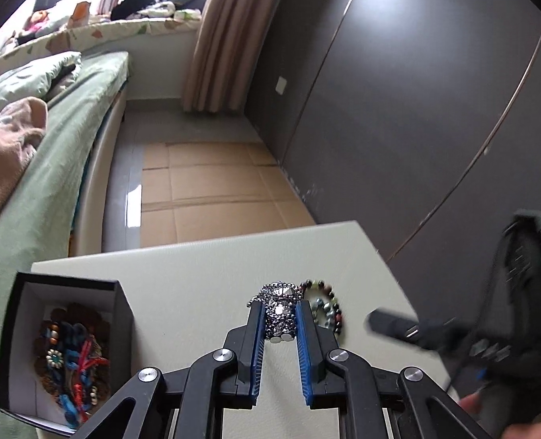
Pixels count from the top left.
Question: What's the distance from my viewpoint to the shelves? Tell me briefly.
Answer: I can't find the shelves in this picture.

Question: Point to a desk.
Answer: x=197, y=278

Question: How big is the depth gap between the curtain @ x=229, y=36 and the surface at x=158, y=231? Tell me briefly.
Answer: Something like 0.305 meters.

